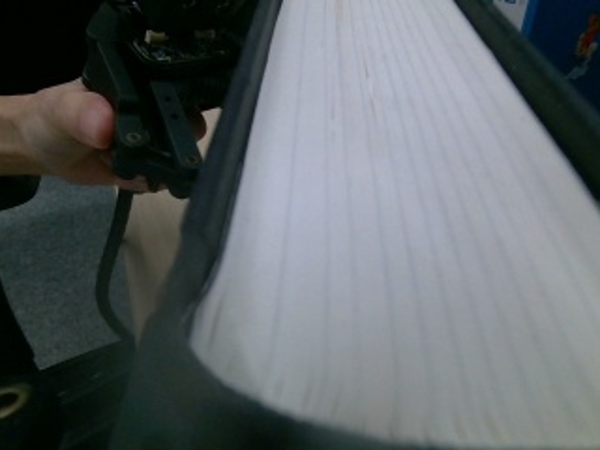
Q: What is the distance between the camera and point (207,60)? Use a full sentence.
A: The z-distance from the camera to point (207,60) is 20.0 cm.
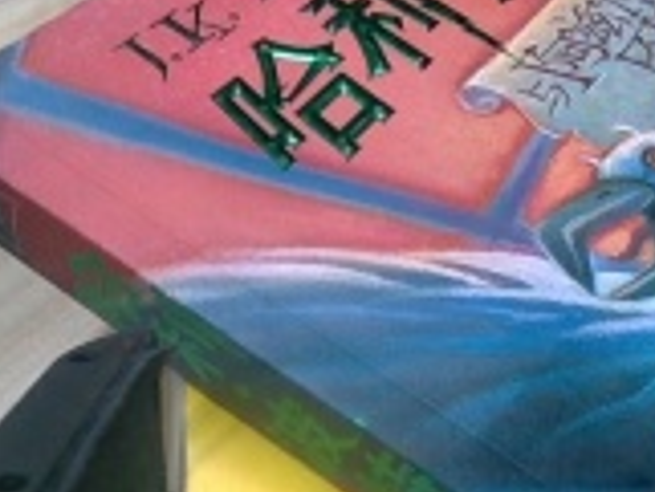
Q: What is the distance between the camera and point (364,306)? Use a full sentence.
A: The z-distance from the camera to point (364,306) is 9.9 cm.
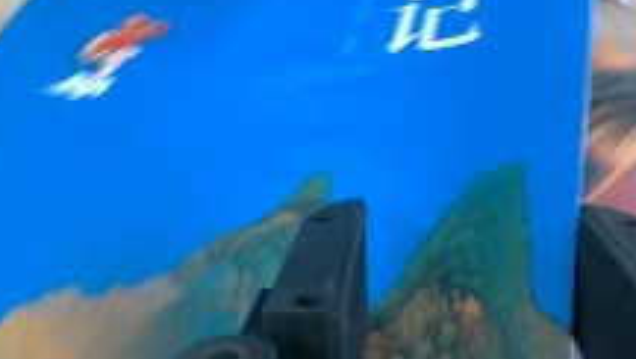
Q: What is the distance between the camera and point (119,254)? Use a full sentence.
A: The z-distance from the camera to point (119,254) is 13.1 cm.
